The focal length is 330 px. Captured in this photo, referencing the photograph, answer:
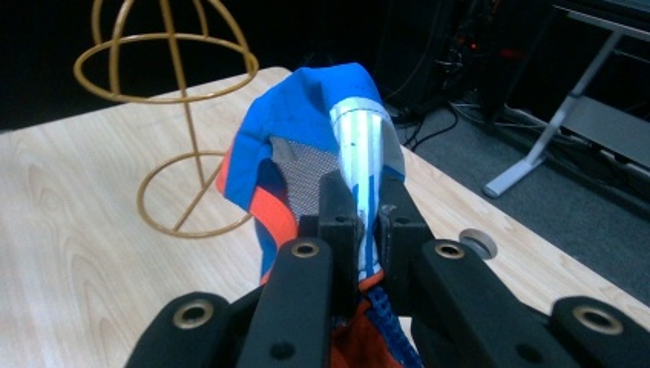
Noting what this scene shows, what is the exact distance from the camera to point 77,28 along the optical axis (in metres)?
1.030

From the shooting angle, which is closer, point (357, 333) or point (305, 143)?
point (357, 333)

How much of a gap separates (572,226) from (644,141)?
40.2cm

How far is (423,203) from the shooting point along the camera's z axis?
0.478 metres

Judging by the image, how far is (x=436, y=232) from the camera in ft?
1.442

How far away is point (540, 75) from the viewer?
1469 millimetres

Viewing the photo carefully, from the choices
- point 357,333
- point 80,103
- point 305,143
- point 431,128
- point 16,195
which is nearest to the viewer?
point 357,333

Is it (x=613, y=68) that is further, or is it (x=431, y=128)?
(x=431, y=128)

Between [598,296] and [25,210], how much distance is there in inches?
27.01

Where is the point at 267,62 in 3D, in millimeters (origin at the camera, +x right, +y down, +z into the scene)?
(-265, -566, 1550)

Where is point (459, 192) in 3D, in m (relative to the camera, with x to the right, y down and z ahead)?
(0.204, 0.013, 0.503)

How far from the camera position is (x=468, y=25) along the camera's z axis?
1750mm

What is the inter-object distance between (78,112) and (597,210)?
2.118 metres

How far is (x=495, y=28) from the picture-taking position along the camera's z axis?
1706 mm

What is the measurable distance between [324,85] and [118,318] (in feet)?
1.059

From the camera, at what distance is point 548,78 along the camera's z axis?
1455 mm

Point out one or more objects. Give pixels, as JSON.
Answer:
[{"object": "stand", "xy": [164, 52]}]

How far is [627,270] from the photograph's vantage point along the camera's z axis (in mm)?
1217
